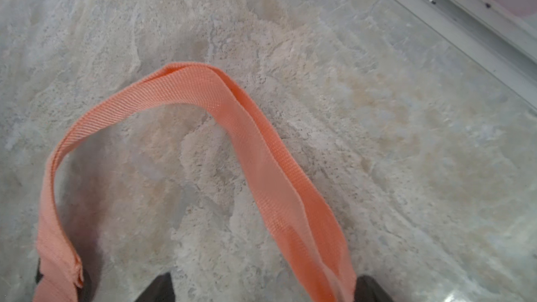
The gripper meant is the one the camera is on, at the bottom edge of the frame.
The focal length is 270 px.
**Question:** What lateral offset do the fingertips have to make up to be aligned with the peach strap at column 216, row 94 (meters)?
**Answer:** Probably 0.029 m left.

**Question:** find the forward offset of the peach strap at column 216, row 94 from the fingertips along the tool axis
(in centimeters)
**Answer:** The peach strap at column 216, row 94: 7.8 cm.

